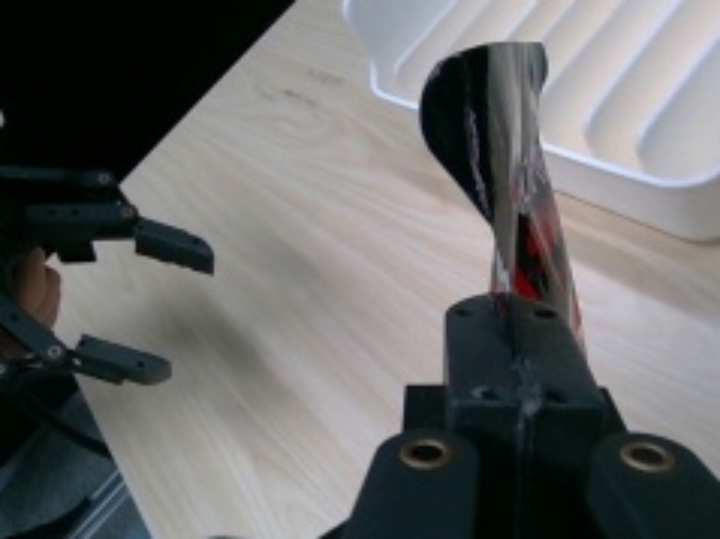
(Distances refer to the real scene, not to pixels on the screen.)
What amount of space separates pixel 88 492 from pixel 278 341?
4.114ft

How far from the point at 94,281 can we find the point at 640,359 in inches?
17.28

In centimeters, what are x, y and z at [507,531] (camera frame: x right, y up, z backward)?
(1.8, -3.3, -7.8)

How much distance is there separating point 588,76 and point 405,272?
14.4 cm

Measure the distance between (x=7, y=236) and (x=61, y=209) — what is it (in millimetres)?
26

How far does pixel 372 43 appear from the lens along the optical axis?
1.231 ft

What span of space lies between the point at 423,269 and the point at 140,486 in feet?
0.67

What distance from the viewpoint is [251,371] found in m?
0.38

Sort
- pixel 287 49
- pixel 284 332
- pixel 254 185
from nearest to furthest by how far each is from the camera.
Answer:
1. pixel 284 332
2. pixel 254 185
3. pixel 287 49

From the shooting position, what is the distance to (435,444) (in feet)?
0.24

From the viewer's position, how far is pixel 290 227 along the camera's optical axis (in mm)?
439

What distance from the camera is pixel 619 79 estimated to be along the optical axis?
0.30m

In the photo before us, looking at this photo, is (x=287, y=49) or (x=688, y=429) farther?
(x=287, y=49)

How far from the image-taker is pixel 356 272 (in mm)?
380

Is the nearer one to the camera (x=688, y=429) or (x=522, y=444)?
(x=522, y=444)

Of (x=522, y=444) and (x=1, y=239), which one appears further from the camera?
(x=1, y=239)

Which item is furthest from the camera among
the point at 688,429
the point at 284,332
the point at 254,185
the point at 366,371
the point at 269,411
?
the point at 254,185

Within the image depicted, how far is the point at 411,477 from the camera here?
0.07 metres

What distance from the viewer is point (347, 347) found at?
0.35 meters

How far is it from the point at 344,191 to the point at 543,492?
1.185ft

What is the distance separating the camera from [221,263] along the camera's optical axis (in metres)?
0.46

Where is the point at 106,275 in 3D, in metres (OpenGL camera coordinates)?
(-0.198, -0.006, -0.541)

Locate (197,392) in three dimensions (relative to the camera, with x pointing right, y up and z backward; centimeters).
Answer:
(-9.6, -7.5, -40.1)
